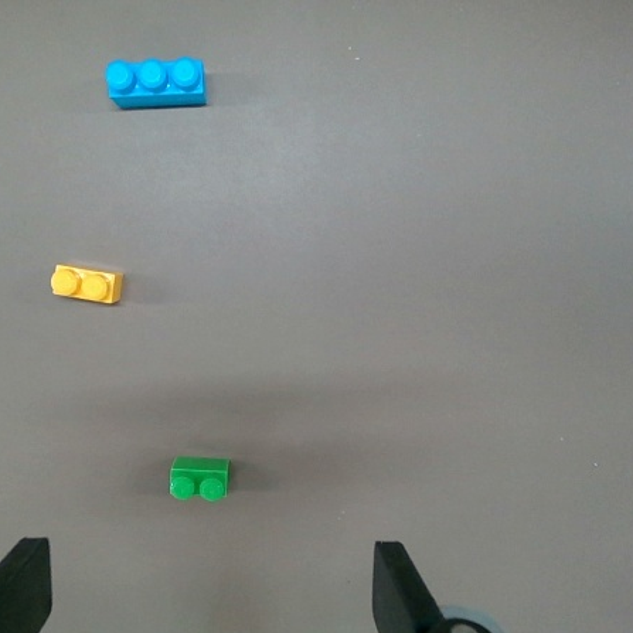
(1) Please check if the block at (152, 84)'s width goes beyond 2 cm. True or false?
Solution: True.
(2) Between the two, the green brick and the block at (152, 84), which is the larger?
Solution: block
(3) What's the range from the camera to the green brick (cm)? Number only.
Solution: 59.8
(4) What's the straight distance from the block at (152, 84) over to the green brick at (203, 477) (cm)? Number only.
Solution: 40.6
